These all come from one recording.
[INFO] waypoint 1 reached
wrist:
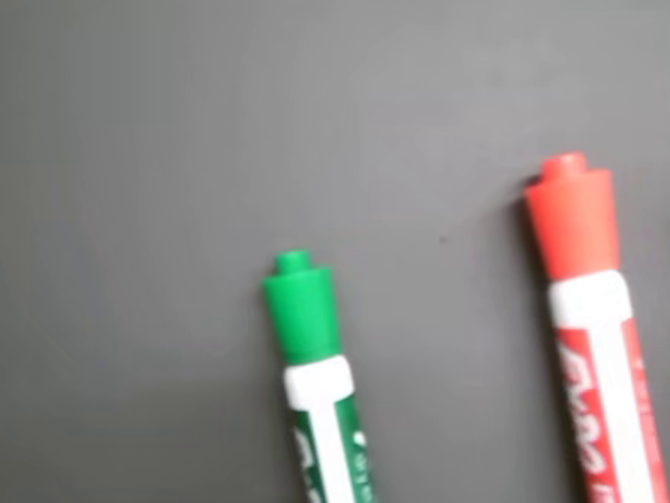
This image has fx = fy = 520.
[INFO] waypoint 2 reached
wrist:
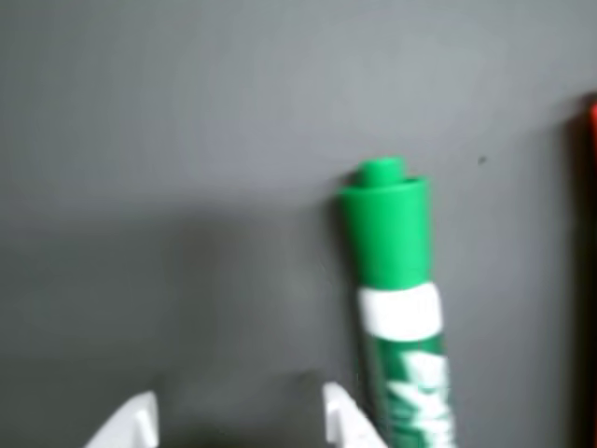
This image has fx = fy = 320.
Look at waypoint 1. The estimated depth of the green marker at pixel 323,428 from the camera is 13.4 centimeters.
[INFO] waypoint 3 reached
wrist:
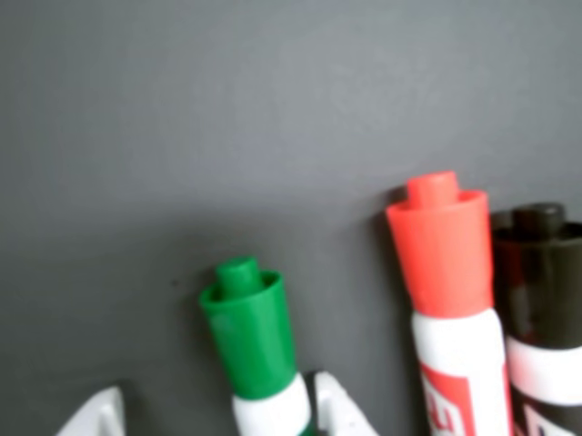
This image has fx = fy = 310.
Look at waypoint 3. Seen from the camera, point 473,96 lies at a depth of 7.8 centimeters.
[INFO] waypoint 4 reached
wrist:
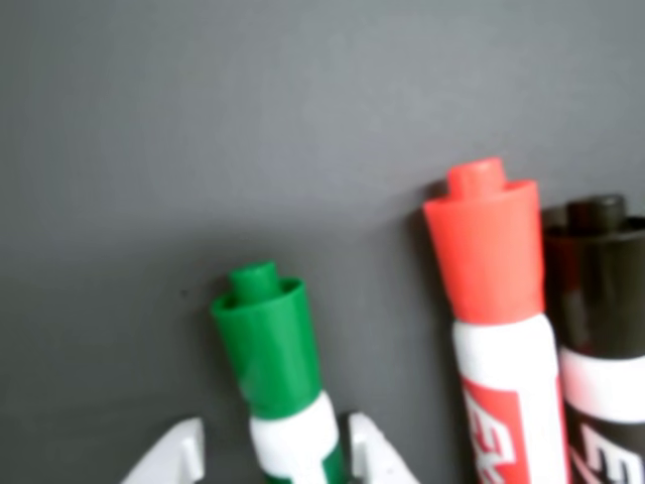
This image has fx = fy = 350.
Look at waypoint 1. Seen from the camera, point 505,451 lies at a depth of 14.7 centimeters.
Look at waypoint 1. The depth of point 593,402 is 12.6 centimeters.
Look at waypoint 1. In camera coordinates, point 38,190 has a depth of 16.8 centimeters.
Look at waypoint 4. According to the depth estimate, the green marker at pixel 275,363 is 6.7 centimeters from the camera.
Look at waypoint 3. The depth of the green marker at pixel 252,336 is 7.1 centimeters.
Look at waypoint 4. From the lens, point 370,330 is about 8.1 centimeters away.
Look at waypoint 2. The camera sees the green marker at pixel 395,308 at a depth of 8.3 centimeters.
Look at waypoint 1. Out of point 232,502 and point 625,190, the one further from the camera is point 232,502.
